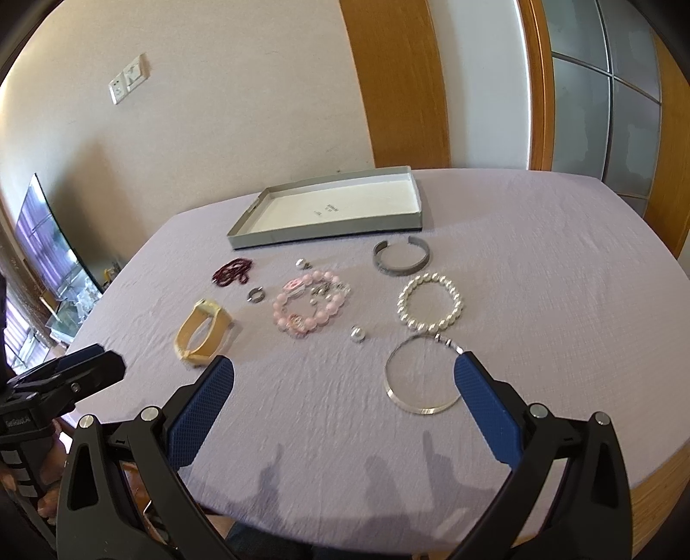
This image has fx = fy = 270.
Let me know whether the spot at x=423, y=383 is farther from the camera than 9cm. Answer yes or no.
Yes.
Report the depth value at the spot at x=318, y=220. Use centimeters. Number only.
41.2
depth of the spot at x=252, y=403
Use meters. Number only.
0.207
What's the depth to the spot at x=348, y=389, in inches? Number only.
8.0
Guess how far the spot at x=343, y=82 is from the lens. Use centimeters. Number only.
41.8
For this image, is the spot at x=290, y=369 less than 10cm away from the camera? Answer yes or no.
No.
